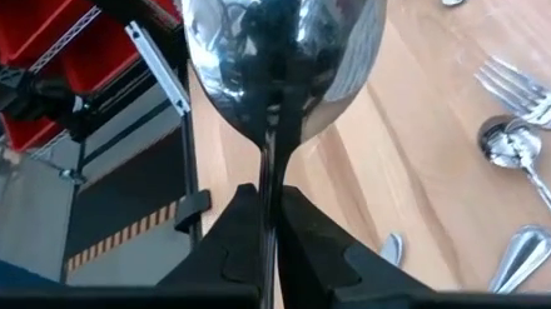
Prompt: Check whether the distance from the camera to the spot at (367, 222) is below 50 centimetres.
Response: yes

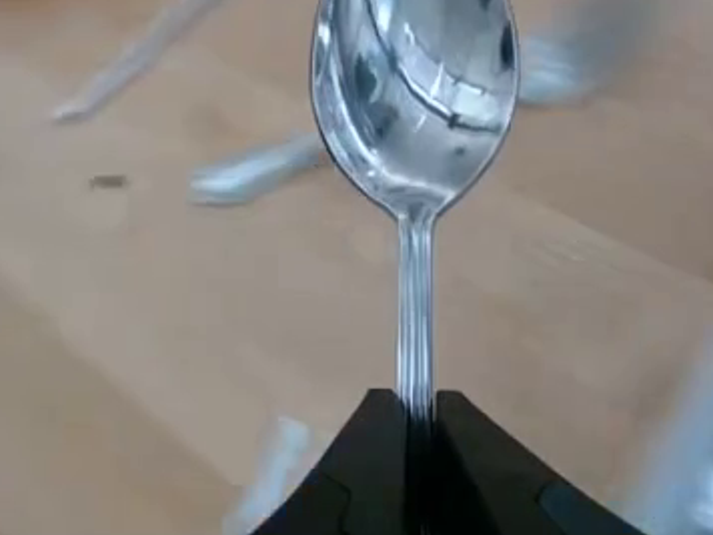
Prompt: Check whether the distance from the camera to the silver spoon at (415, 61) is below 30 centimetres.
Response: yes

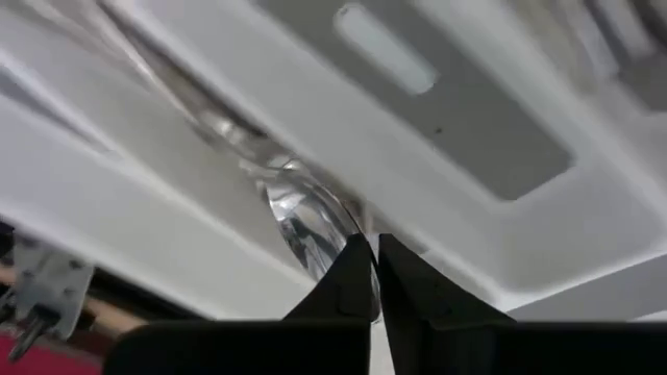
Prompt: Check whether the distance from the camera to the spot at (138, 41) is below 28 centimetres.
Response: yes

